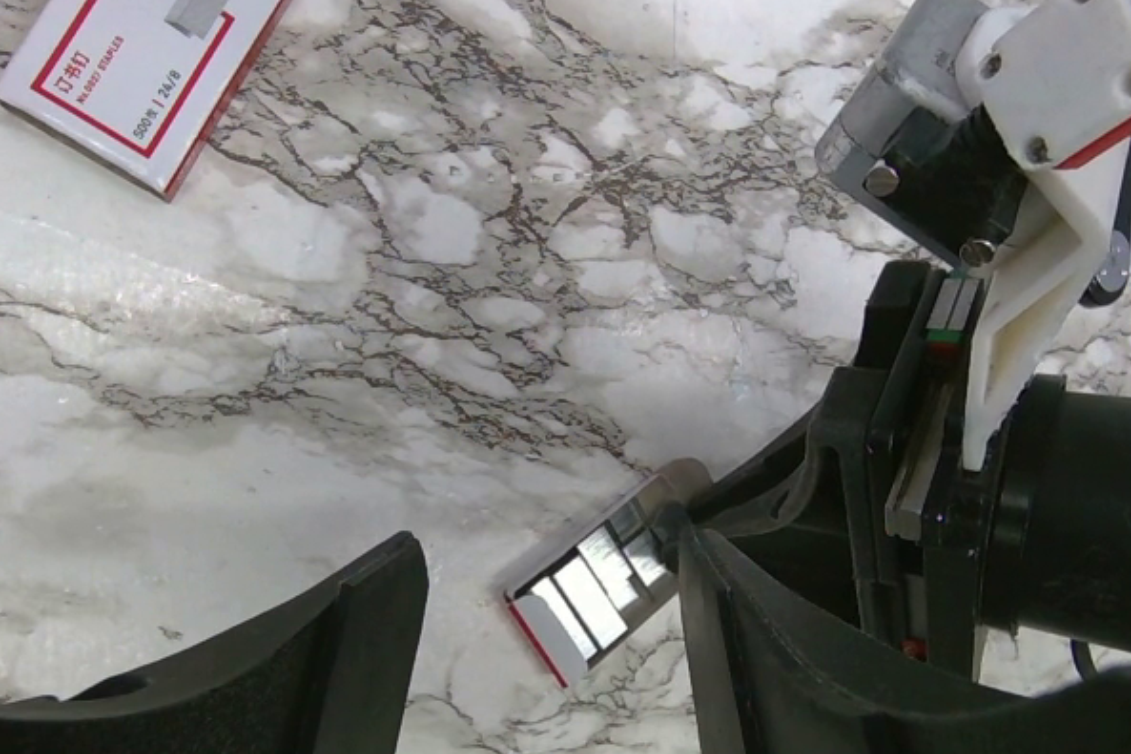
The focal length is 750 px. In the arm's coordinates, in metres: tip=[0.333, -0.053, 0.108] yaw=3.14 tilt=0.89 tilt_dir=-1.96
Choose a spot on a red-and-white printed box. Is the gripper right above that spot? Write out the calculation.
Red-and-white printed box: pixel (128, 69)
Where the gripper would land: (433, 492)
Error right in the picture ≈ -0.077 m
Error up in the picture ≈ 0.109 m
Picture right, in the arm's axes = (cos(yaw), sin(yaw)) = (cos(3.14), sin(3.14)) = (-1.000, 0.002)
Picture up, in the arm's axes = (-sin(yaw), cos(yaw)) = (-0.002, -1.000)
Move = error right × picture right + error up × picture up = -0.077 × (-1.000, 0.002) + 0.109 × (-0.002, -1.000) = (0.077, -0.109) m
New position = tip + move = (0.333, -0.053) + (0.077, -0.109) = (0.410, -0.162) m
Distance to move = √(0.077² + (-0.109)²) = 0.133 m
Lined up (within 0.02 m)? 0.133 ≥ 0.02, so no
